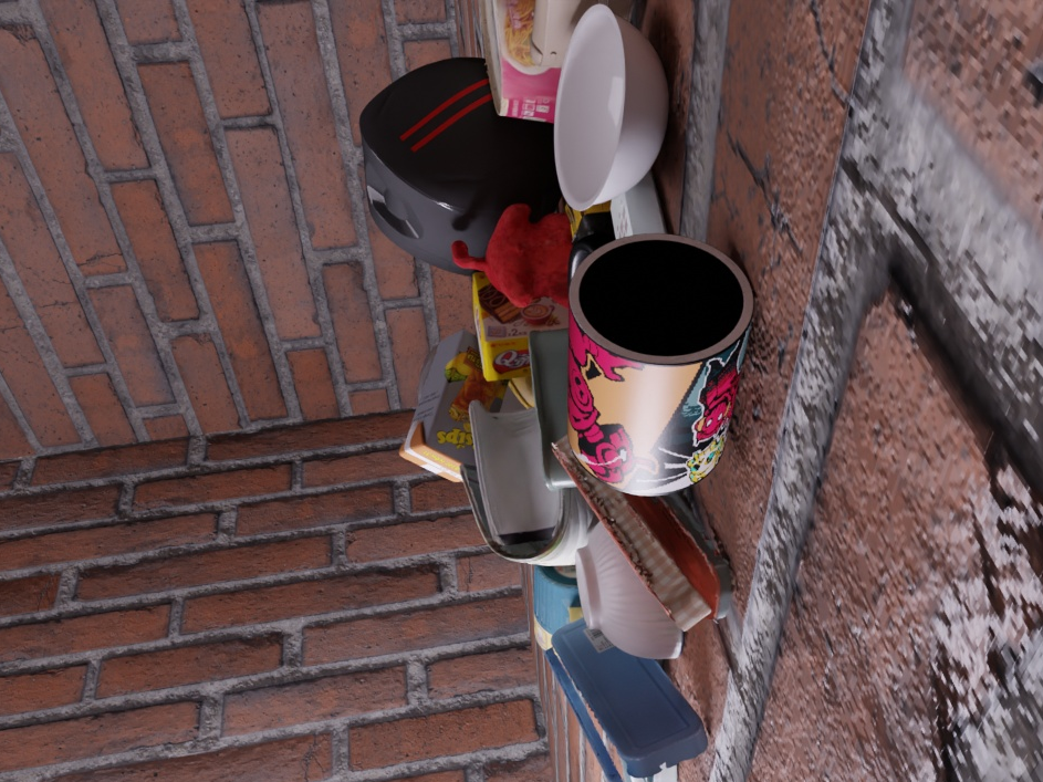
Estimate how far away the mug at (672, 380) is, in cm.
49.4
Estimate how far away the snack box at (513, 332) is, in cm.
91.7
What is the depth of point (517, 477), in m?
0.851
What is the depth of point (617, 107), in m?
0.549
